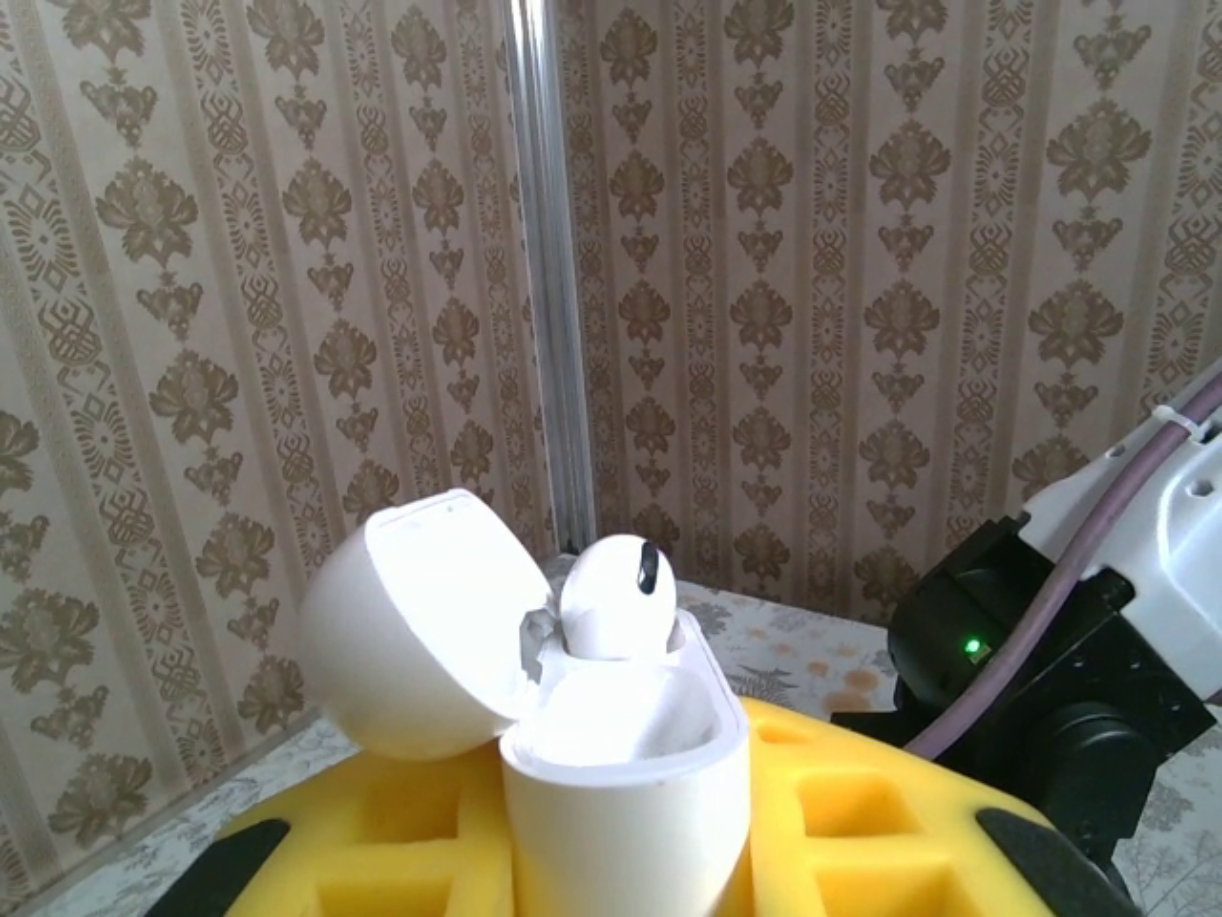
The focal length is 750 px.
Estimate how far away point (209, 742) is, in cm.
61.2
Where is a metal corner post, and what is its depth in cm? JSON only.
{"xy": [531, 42], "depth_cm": 79.0}
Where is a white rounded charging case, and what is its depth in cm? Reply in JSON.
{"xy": [422, 581], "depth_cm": 6.4}
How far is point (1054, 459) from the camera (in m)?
0.656
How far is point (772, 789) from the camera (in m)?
0.065
